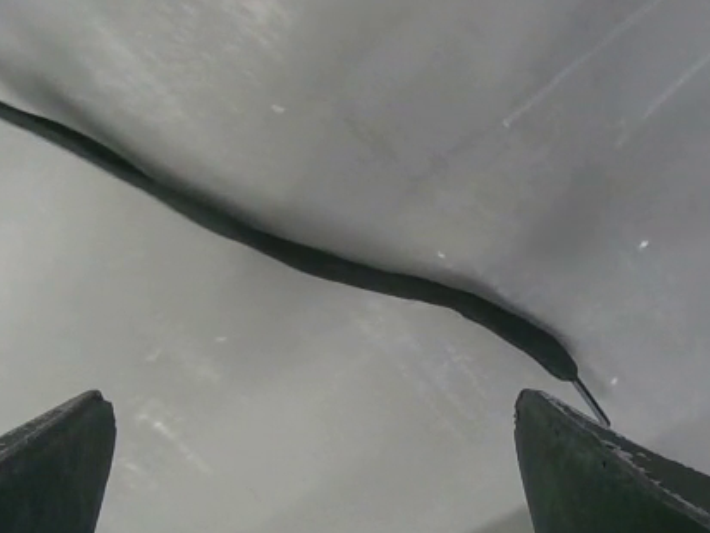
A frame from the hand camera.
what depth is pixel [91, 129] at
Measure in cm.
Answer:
The z-distance from the camera to pixel [91, 129] is 18.0 cm.
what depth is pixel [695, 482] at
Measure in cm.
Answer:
The z-distance from the camera to pixel [695, 482] is 9.6 cm.
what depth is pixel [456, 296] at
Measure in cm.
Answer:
The z-distance from the camera to pixel [456, 296] is 19.0 cm.
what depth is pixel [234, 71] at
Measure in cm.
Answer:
The z-distance from the camera to pixel [234, 71] is 16.9 cm.
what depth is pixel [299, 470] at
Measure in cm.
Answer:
The z-distance from the camera to pixel [299, 470] is 22.5 cm.
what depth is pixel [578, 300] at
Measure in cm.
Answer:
The z-distance from the camera to pixel [578, 300] is 18.7 cm.
